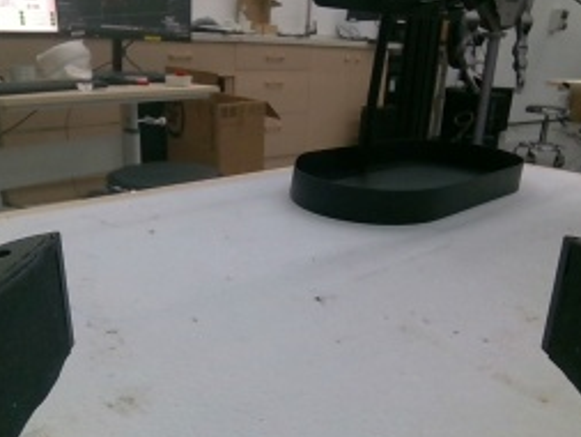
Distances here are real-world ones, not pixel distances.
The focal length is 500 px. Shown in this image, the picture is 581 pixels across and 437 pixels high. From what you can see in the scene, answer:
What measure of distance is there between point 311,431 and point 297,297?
0.360 feet

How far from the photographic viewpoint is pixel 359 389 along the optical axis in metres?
0.215

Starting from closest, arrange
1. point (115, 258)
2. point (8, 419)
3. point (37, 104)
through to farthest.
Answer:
point (8, 419)
point (115, 258)
point (37, 104)

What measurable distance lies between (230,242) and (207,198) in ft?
0.377

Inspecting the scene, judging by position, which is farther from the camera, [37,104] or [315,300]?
[37,104]

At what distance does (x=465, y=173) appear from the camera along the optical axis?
61.7 centimetres

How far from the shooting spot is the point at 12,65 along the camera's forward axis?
180.2 cm

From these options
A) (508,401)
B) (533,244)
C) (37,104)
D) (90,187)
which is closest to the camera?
(508,401)

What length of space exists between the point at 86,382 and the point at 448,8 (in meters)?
0.509

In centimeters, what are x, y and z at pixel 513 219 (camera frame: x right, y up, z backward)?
(19.8, -0.1, -45.9)

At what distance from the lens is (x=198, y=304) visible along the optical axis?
27.7 cm

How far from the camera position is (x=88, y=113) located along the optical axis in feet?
6.628

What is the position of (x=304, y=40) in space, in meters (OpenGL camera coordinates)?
(0.076, 1.070, -3.030)

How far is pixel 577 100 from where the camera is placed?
13.458ft

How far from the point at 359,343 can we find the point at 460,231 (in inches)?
8.28

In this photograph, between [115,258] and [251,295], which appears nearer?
[251,295]

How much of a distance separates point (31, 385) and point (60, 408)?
0.447 feet

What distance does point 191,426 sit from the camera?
0.186 metres

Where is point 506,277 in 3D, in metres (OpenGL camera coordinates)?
(0.141, -0.039, -0.337)

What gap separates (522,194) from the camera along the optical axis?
550mm

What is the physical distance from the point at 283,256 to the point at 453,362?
0.471 feet

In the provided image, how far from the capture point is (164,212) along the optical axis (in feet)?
1.398

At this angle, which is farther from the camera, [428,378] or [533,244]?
[533,244]
